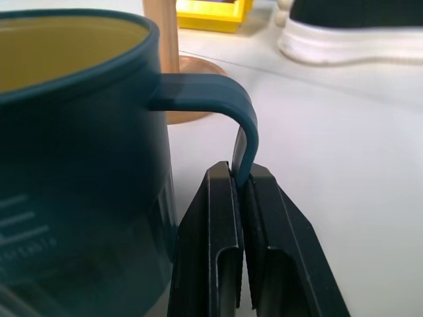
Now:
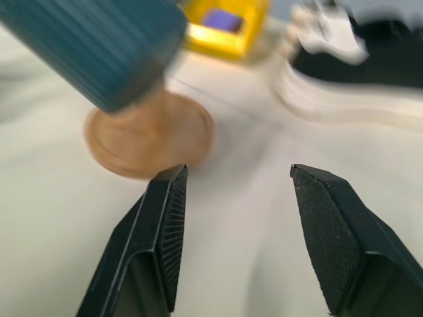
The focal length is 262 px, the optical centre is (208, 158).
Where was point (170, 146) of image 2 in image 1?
hidden
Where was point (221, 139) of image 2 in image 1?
hidden
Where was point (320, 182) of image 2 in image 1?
on the gripper
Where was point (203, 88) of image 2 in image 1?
[208, 55]
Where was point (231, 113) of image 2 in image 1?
[241, 71]
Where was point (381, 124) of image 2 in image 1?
[388, 66]
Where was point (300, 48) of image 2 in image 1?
[299, 0]
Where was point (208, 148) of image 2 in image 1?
hidden
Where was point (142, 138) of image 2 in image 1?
hidden
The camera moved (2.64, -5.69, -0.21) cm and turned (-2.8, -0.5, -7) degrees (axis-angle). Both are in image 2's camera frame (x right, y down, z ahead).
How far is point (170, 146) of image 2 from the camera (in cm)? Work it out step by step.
In image 1: hidden, so can't triangulate
Depth ≈ 24.5 cm
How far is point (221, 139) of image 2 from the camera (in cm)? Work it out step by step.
In image 1: hidden, so can't triangulate
Depth ≈ 26.4 cm
